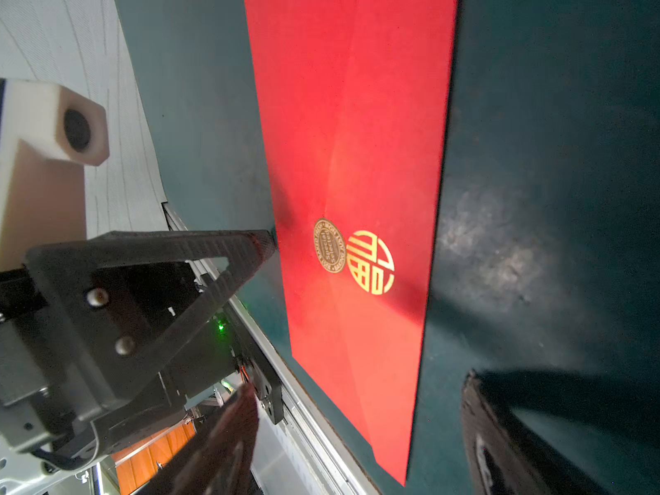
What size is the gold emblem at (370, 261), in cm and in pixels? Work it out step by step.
Actual span ≈ 2.6 cm
Opposite edges: (356, 231), (384, 292)
Span in pixels = √((384 − 356)² + (292 − 231)²) = 67 px
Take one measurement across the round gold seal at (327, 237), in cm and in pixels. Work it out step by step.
Actual span ≈ 2.5 cm
Opposite edges: (322, 218), (337, 272)
Span in pixels = √((337 − 322)² + (272 − 218)²) = 56 px
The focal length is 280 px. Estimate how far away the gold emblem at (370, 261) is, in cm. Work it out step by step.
Depth = focal length × actual span / span in pixels = 280 × 2.6 / 67 = 10.9 cm
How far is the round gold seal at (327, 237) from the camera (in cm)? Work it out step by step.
Depth = focal length × actual span / span in pixels = 280 × 2.5 / 56 = 12.5 cm
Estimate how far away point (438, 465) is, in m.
0.118
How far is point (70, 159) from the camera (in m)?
0.124
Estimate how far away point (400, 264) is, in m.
0.101
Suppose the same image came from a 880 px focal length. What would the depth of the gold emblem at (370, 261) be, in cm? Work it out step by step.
Depth = focal length × actual span / span in pixels = 880 × 2.6 / 67 = 34.1 cm
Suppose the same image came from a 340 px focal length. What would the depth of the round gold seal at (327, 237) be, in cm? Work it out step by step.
Depth = focal length × actual span / span in pixels = 340 × 2.5 / 56 = 15.2 cm
